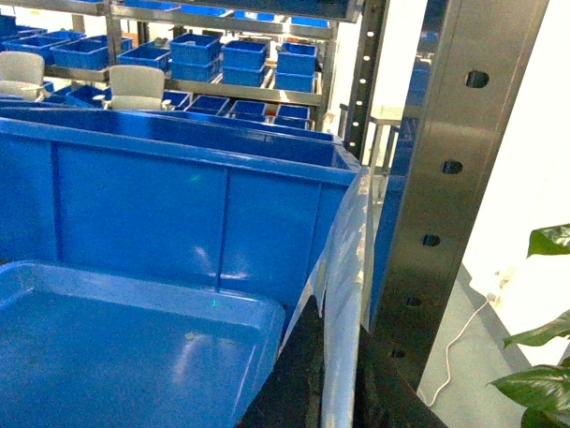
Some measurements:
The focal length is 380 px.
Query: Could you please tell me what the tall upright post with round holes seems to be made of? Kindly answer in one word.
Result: Metal
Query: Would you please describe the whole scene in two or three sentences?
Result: The view shows a storage area with large containers in front and smaller bins arranged on racking behind them. A tall post with round holes stands to the right, next to a pale wall, a loose cable and some green leaves. Part of a gripper, with a dark base and a pale, blurry finger, reaches up from the bottom of the picture.
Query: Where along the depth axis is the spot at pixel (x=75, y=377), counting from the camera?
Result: 0.321 m.
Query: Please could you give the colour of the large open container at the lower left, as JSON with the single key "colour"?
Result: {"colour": "blue"}
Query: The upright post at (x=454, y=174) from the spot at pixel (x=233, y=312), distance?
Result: 0.280 m.
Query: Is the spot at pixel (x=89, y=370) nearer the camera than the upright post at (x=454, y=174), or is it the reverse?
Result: The upright post at (x=454, y=174).
